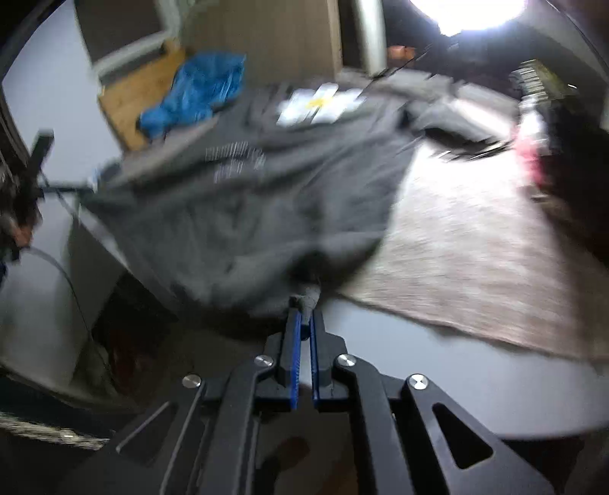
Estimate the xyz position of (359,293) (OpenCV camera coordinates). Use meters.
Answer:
(0.041, 0.030, 0.170)

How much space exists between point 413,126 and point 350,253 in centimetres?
26.6

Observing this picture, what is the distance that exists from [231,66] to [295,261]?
2.477 ft

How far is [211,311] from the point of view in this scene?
16.8 centimetres

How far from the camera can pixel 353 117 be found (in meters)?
0.345

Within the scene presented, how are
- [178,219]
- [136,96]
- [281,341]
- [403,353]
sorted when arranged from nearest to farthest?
[281,341]
[403,353]
[178,219]
[136,96]

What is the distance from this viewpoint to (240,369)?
73mm

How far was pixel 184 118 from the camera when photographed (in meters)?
0.556

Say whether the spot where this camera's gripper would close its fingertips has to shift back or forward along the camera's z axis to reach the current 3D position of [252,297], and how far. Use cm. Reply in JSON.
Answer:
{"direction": "forward", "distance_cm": 3.4}

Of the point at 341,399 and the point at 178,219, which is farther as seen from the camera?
the point at 178,219

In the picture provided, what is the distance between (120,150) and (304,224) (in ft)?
2.565

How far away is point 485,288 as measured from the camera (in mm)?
148

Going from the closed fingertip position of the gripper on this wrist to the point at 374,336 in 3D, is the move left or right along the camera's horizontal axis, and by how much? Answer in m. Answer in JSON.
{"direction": "right", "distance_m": 0.048}

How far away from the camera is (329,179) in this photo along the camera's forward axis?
0.809ft

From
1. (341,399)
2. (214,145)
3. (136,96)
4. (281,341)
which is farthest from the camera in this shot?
(136,96)

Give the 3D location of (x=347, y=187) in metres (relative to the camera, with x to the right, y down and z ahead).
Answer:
(0.046, -0.069, 0.236)

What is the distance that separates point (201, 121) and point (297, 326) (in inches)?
25.20

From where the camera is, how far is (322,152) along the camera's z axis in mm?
277

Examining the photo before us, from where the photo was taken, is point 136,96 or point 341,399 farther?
point 136,96

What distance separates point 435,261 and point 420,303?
0.042 m

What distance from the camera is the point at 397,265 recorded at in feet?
0.584

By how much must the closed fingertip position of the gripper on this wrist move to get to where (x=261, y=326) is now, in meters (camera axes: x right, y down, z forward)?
(-0.031, 0.015, 0.030)

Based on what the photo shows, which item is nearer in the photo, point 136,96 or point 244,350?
point 244,350

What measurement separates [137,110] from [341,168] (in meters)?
0.760

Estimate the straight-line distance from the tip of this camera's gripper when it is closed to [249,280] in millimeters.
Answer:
59

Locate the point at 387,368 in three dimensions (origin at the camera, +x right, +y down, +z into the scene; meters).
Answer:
(0.056, 0.076, 0.136)

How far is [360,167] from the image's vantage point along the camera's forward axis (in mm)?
257
